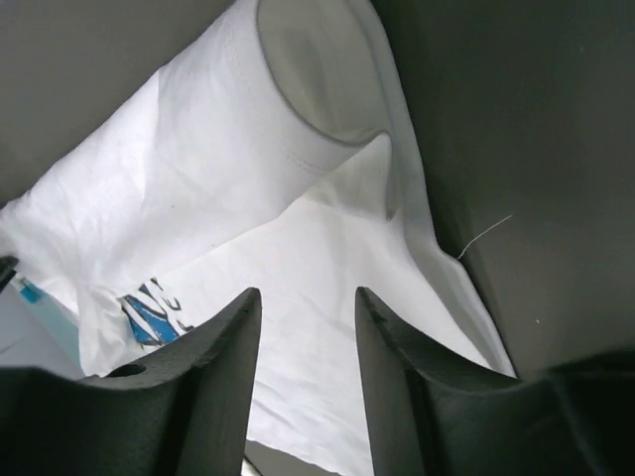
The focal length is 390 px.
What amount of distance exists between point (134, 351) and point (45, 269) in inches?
6.61

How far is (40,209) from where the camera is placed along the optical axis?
35.8 cm

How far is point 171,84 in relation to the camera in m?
0.187

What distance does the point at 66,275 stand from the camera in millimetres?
445

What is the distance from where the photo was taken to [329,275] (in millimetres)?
203

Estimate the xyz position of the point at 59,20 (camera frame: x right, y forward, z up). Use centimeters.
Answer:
(-14.9, 22.1, 12.7)

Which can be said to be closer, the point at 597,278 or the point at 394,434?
the point at 394,434

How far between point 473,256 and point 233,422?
11.4 centimetres

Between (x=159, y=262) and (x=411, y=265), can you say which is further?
(x=159, y=262)

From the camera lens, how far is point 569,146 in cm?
12.0

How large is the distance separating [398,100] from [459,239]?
0.199 ft

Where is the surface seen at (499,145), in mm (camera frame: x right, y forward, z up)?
(62, 131, 33)

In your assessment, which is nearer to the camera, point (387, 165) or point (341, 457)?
point (387, 165)

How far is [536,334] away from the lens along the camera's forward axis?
0.163 metres

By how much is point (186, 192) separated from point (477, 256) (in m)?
0.161

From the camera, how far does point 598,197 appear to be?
123mm

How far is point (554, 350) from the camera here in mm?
162
